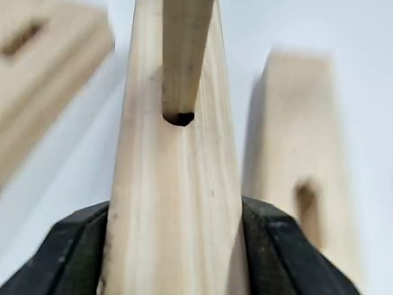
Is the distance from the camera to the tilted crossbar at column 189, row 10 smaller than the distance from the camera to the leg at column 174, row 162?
Yep.

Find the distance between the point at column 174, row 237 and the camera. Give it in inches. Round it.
3 in.

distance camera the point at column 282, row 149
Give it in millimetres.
131 mm.

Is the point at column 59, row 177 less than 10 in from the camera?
Yep.

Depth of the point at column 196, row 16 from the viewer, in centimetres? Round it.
6 cm.

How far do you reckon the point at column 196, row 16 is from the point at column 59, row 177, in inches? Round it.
4 in.

